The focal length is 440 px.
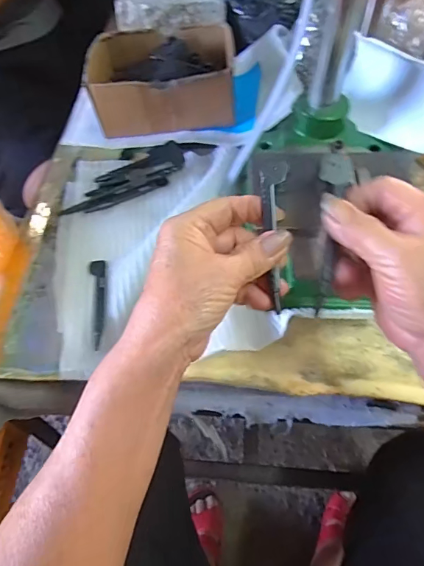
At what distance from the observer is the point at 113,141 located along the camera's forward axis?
1.681ft

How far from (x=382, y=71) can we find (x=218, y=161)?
0.665 ft

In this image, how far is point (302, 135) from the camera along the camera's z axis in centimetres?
47.4

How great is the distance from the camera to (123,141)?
1.682 feet

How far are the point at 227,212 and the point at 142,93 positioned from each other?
0.868 feet

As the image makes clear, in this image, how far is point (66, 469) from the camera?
0.225 meters

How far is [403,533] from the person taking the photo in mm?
415

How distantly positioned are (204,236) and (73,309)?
0.183 metres

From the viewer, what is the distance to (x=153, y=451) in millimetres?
250

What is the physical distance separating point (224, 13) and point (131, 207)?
0.293m

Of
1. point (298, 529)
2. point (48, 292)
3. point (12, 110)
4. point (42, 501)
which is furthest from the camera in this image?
point (298, 529)

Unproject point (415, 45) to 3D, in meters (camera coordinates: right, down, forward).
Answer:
(0.212, -0.248, 0.458)

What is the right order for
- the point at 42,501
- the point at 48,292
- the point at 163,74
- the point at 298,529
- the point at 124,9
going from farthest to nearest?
the point at 298,529
the point at 124,9
the point at 163,74
the point at 48,292
the point at 42,501

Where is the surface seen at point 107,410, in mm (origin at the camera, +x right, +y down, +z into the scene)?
(-54, 66, 226)

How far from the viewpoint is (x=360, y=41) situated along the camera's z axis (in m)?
0.478

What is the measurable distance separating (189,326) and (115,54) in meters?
0.435

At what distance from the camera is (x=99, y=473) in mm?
222

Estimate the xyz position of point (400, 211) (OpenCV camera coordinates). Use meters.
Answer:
(0.108, -0.041, 0.253)

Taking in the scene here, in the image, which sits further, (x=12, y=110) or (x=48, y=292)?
(x=12, y=110)

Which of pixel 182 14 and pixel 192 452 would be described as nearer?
pixel 182 14

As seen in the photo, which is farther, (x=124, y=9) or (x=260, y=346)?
(x=124, y=9)

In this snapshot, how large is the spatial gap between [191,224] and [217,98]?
27.4cm

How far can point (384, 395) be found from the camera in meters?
0.341
